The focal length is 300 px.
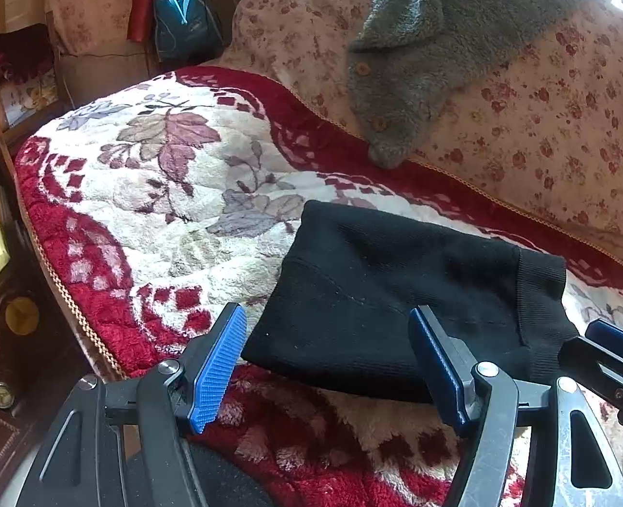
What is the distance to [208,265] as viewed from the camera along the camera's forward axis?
0.957 feet

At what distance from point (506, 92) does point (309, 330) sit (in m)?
0.515

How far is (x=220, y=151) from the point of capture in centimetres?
39.0

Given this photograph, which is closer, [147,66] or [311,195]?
[311,195]

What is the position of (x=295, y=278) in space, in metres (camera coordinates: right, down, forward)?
(-0.010, 0.016, 0.187)

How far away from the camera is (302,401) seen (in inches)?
7.47

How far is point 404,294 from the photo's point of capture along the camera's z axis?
20.5cm

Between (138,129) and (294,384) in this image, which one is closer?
(294,384)

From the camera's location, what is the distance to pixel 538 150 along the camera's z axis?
36.9 centimetres

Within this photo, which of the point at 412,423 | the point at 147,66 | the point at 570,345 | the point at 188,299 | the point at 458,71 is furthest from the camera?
the point at 147,66

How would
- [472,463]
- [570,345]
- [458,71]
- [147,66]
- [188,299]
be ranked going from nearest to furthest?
[472,463] → [570,345] → [188,299] → [458,71] → [147,66]

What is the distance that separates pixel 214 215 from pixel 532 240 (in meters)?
0.452

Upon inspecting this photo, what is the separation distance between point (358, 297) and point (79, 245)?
300 mm

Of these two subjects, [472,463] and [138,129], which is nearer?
[472,463]

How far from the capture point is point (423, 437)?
17.0 centimetres

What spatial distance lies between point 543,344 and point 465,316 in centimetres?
6.3

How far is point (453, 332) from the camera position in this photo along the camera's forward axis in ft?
0.593

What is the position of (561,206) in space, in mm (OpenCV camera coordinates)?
(421, -73, 365)

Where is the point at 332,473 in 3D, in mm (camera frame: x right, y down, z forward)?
(12, 147, 158)

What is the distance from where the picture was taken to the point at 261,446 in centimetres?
17.1

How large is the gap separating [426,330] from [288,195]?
0.335m

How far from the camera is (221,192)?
391 millimetres

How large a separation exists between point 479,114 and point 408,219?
0.344 m
